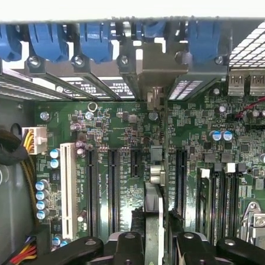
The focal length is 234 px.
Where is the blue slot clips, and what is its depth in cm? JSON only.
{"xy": [96, 38], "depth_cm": 8.7}
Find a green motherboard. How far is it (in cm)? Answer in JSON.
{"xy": [263, 136], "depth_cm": 20.8}
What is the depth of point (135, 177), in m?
0.21
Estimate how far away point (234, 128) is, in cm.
20.9
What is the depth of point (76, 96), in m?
0.19
